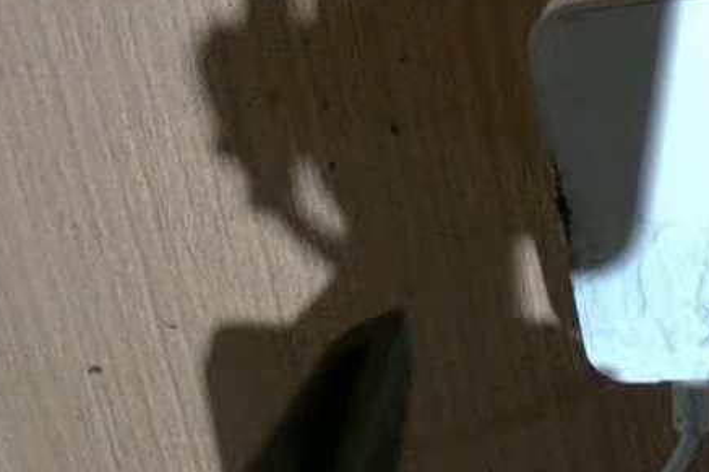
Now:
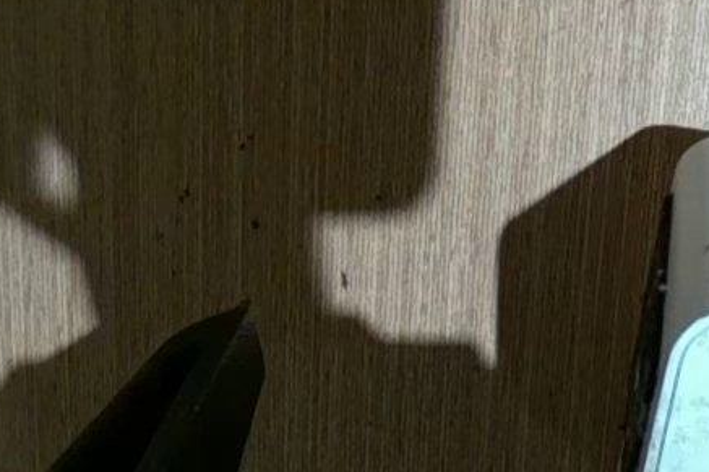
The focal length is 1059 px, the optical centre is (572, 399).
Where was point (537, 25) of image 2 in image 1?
out of view
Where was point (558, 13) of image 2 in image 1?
out of view
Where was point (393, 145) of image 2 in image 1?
[400, 18]
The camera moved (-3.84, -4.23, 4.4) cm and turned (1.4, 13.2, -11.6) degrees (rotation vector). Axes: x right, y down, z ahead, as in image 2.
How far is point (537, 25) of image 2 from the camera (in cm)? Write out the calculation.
Same point in image 1: out of view, so can't triangulate
Depth ≈ 14.7 cm
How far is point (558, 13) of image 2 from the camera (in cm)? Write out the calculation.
Same point in image 1: out of view, so can't triangulate
Depth ≈ 14.7 cm
